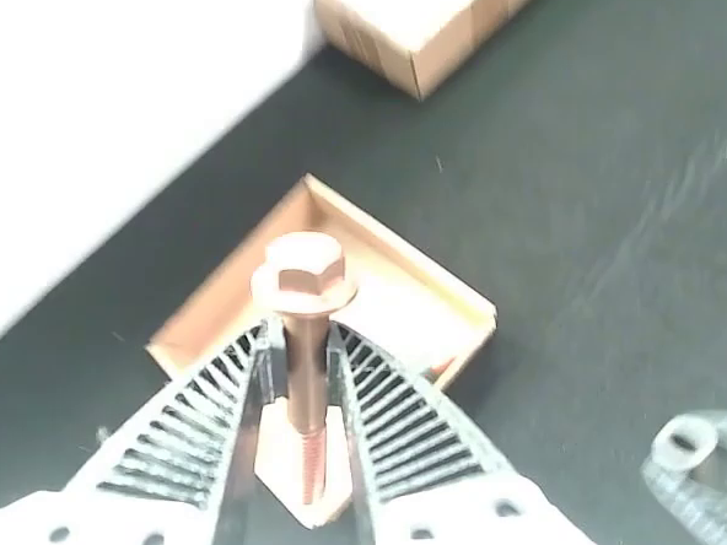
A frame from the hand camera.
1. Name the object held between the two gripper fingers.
a flanged bolt
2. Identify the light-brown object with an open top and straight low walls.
a cardboard box
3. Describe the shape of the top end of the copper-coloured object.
It is hexagonal, with a round flange beneath it.
4. Compute the depth of the open cardboard box at pixel x=453, y=295 in camera coordinates. Use cm.
36.9
